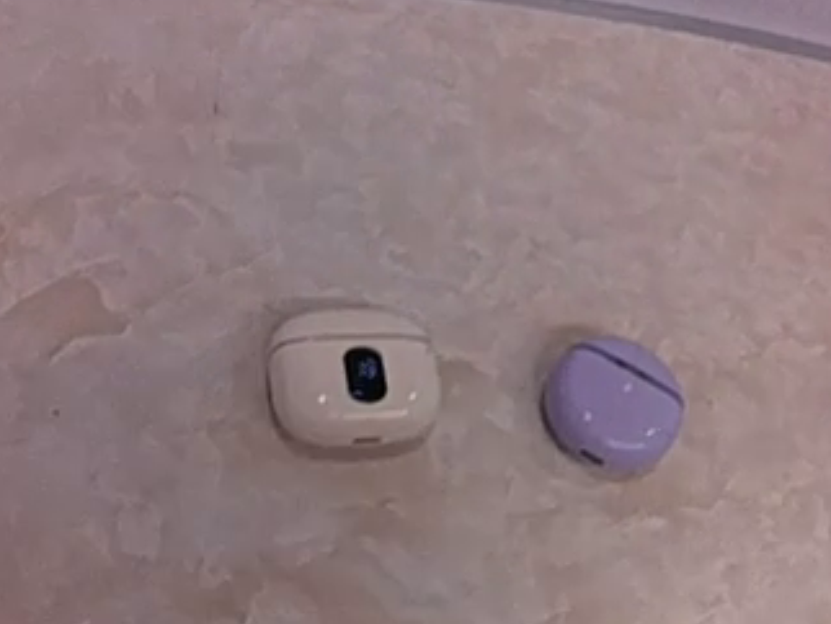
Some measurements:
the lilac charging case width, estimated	1.9 in
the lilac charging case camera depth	12.0 in
